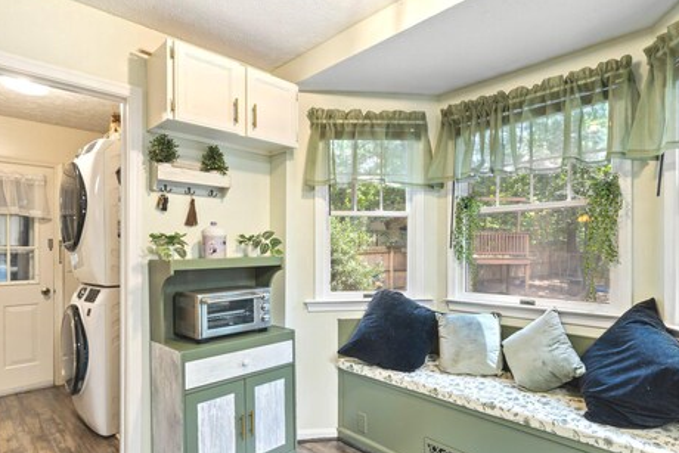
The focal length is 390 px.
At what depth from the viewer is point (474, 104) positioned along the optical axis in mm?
2470

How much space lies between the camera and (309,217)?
2.74 meters

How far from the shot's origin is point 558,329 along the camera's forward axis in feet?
6.38

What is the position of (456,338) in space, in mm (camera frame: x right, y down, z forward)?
(719, 683, 2245)

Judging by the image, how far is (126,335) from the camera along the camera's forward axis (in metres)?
2.19

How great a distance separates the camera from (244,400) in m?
2.13

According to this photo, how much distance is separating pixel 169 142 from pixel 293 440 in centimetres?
186

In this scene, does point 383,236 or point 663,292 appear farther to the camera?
point 383,236

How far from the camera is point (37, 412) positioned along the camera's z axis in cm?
332

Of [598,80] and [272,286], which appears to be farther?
[272,286]

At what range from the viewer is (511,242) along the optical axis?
2399 mm

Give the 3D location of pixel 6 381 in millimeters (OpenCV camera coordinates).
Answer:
(-2889, 1383, 3705)

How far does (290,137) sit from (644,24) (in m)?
1.98

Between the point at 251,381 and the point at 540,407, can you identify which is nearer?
the point at 540,407

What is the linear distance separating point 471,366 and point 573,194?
1.17m

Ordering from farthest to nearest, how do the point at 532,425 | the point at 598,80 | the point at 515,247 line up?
the point at 515,247 → the point at 598,80 → the point at 532,425

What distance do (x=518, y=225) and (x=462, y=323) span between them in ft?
2.39

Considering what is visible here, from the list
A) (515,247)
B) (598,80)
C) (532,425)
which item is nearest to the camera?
(532,425)

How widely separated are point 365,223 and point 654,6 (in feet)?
6.33

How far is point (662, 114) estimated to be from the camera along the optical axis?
5.45ft

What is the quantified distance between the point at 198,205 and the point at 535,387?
2.18 meters

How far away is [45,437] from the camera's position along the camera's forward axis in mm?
2880

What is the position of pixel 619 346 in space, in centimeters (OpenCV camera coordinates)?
(131, 56, 163)
